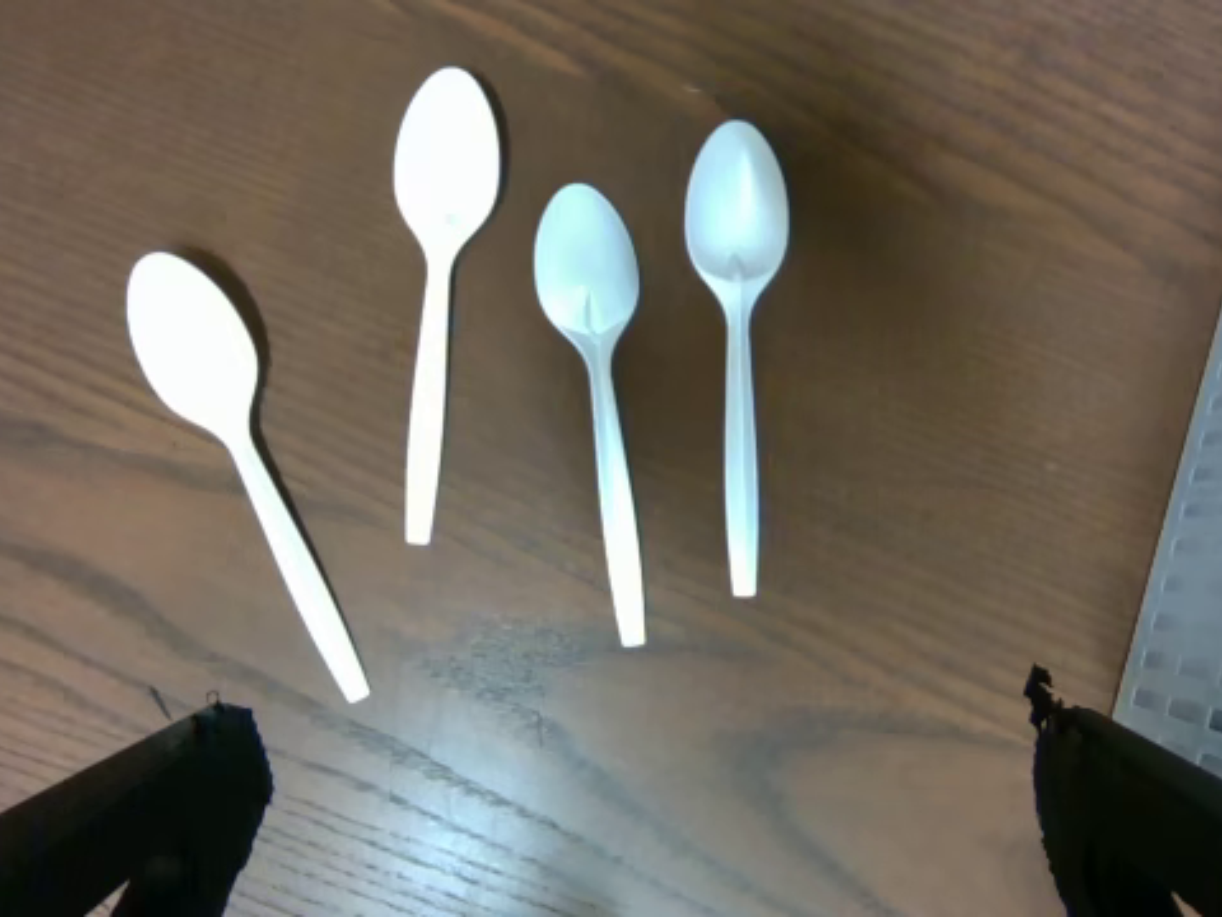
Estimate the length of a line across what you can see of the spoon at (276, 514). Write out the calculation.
True span ~ 17.0 cm
Edges: (147, 255), (367, 694)
Span in pixels = sqrt((367 - 147)**2 + (694 - 255)**2) = 491 px
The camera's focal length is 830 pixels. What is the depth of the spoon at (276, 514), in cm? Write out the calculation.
Distance from the camera = focal length * true span / span in pixels = 830 * 17.0 / 491 = 28.7 cm
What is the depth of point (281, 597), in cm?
28.7
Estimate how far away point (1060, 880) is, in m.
0.09
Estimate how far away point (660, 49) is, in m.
0.31
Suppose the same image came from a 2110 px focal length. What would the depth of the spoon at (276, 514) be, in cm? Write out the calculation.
Distance from the camera = focal length * true span / span in pixels = 2110 * 17.0 / 491 = 73.1 cm
